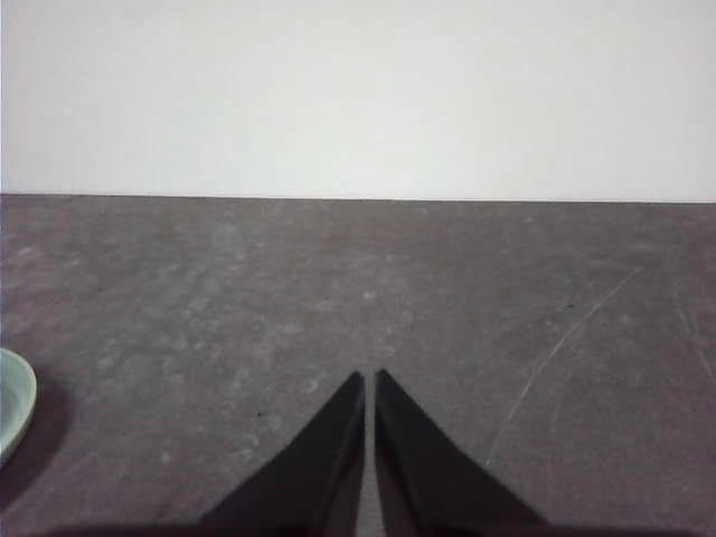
**Question:** between the spot at (x=106, y=317) and the spot at (x=111, y=247) which is further from camera
**Answer:** The spot at (x=111, y=247)

**Question:** How far apart, point to point, are the spot at (x=106, y=317) and the spot at (x=208, y=516)? Measure in inches.
**Answer:** Approx. 17.4 inches

**Question:** From where this photo was taken, how far away is the spot at (x=188, y=351)? Measure in inches.
**Answer:** Approx. 16.1 inches

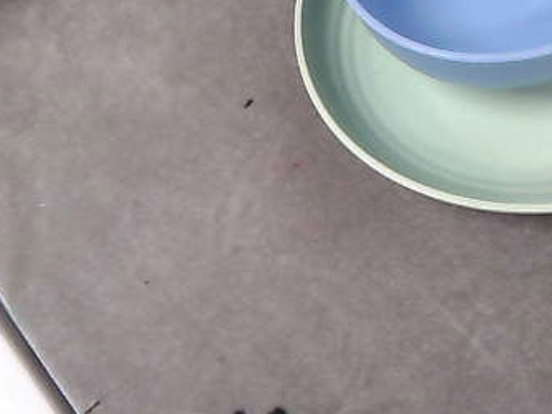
**Question:** between the spot at (x=91, y=320) and the spot at (x=483, y=347) which is further from camera
**Answer:** The spot at (x=91, y=320)

**Question:** How far apart, point to point, are the spot at (x=381, y=167) and the spot at (x=483, y=347)? Measure in inches.
**Answer:** Approx. 3.2 inches

**Question:** From where this photo was taken, how far away is the spot at (x=121, y=96)? Measure in inches.
**Answer:** Approx. 15.2 inches

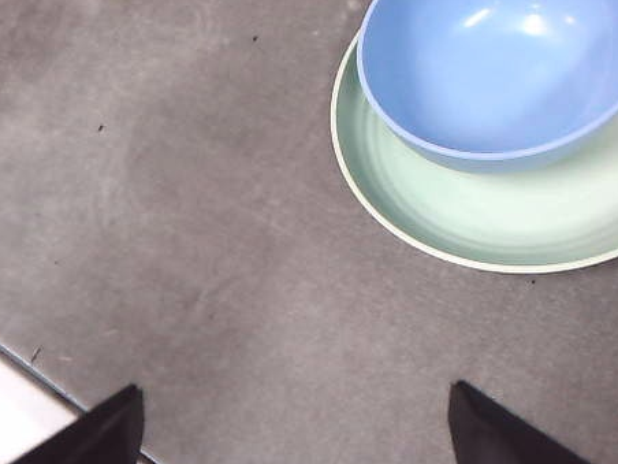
**Question:** between the spot at (x=233, y=127) and the spot at (x=495, y=307) which is further from camera
**Answer:** The spot at (x=233, y=127)

**Question:** How far apart, point to point, are the spot at (x=233, y=127) and the spot at (x=413, y=52)? Measure in inches.
**Answer:** Approx. 4.7 inches

**Question:** From where this photo was taken, how far away is the spot at (x=539, y=84)? Measure in inches.
**Answer:** Approx. 13.7 inches

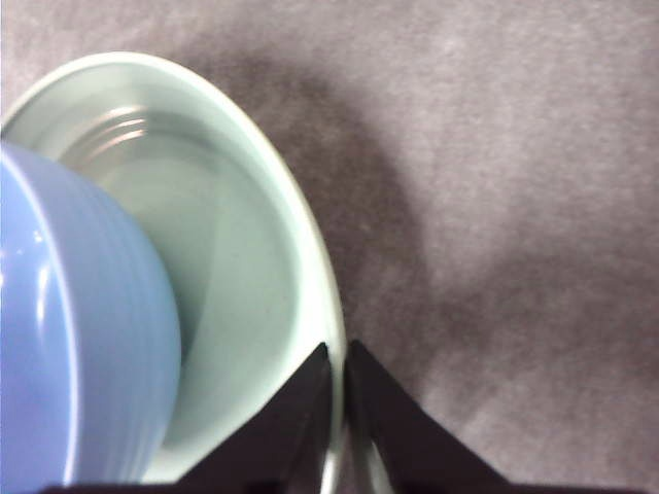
**Question:** between the spot at (x=163, y=157) and the spot at (x=528, y=260) which is further from camera
**Answer:** The spot at (x=163, y=157)

**Question:** How far apart, point to point, are the spot at (x=623, y=137) and the spot at (x=272, y=404)? Measure in inches.
**Answer:** Approx. 4.2 inches

**Question:** From where this photo was taken, how far away is the spot at (x=112, y=350)? Measure in inches.
**Answer:** Approx. 4.3 inches

